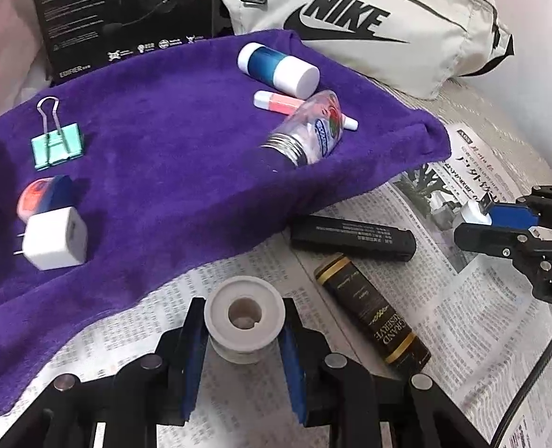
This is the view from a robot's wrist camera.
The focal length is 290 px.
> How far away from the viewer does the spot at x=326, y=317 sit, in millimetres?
143 millimetres.
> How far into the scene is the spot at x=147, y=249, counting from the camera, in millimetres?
114 millimetres.
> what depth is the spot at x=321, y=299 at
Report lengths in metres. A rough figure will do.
0.15 metres.
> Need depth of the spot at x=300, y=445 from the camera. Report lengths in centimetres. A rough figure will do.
10 centimetres.
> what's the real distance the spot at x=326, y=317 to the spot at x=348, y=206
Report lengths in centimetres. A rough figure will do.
8 centimetres.
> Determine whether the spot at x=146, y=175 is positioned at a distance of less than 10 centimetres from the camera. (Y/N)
N.
